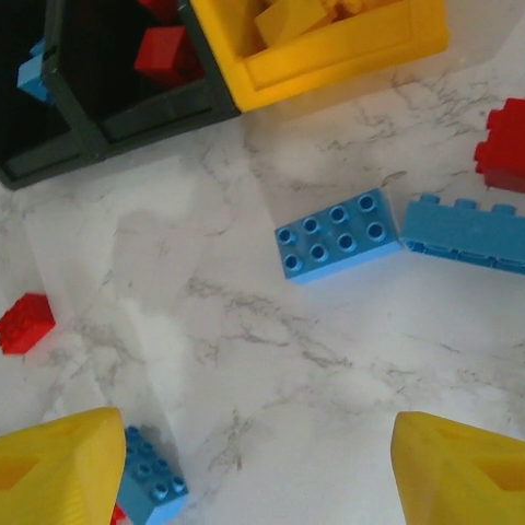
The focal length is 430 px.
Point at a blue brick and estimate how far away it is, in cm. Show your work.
Position in the image: (349, 234)
Endpoints: (280, 258), (392, 217)
Size in pixels = √((392 − 280)² + (258 − 217)²) = 119 px
Real size ≈ 6.4 cm
Depth = focal length × real size / size in pixels = 430 × 6.4 / 119 = 23.1 cm
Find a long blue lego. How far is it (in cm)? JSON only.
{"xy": [498, 240], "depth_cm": 18.2}
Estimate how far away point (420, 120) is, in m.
0.239
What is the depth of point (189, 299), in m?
0.296
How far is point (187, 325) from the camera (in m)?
0.293
